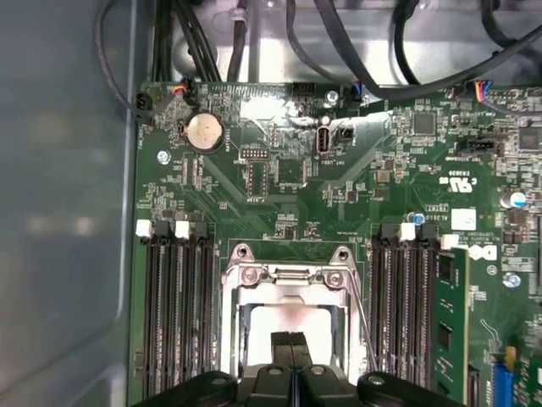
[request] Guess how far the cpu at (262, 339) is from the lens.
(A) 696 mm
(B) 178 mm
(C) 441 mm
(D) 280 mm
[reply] B
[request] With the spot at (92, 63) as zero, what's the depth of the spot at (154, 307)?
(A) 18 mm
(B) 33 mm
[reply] B
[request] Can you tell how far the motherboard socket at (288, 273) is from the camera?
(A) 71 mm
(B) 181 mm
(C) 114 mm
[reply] B
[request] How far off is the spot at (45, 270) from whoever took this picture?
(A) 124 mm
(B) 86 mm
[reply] A
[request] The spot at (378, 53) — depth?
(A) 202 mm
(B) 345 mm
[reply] A
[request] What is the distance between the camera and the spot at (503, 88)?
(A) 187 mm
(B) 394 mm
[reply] A
